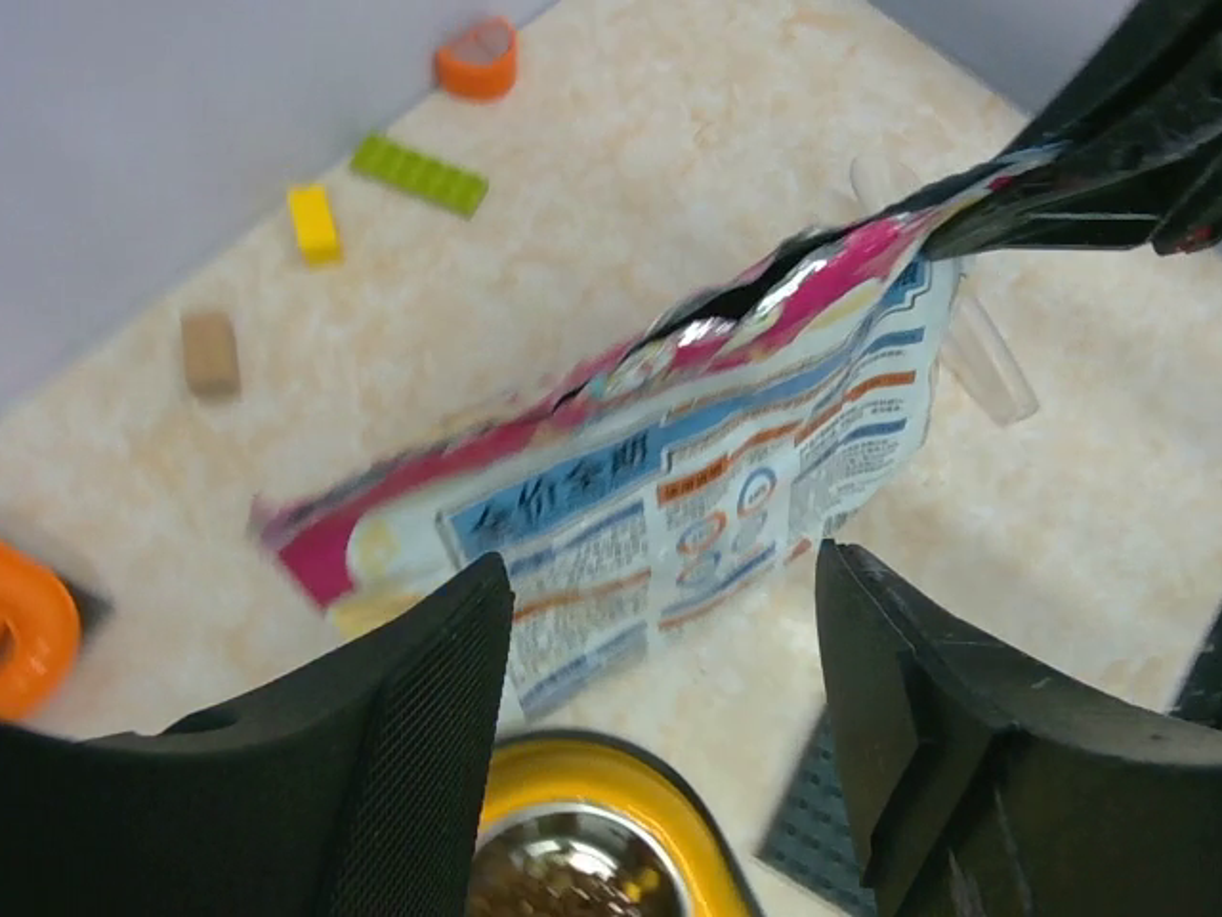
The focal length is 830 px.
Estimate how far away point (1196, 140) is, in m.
0.237
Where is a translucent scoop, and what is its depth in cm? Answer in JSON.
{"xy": [978, 354], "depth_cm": 63.6}
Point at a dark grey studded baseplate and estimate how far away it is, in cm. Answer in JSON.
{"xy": [804, 851], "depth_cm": 48.6}
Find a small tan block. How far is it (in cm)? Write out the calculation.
Location: (207, 325)
Opposite edges: (207, 312), (213, 397)
Size in the image = √((213 - 207)² + (397 - 312)²) = 85 px
Actual size ≈ 5.6 cm
Depth = focal length · actual size / size in the image = 830 · 5.6 / 85 = 54.7 cm
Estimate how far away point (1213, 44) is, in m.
0.224
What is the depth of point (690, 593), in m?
0.392
